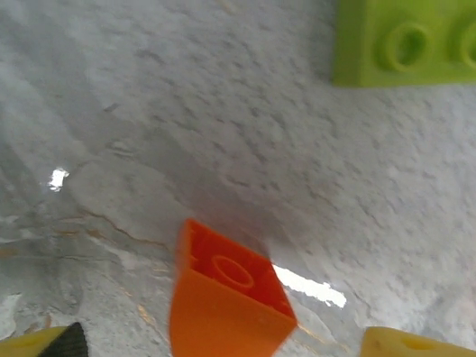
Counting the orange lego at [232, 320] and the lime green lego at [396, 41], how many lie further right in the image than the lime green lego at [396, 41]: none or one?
None.
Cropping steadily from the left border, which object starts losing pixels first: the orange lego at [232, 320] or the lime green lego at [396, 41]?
The orange lego.
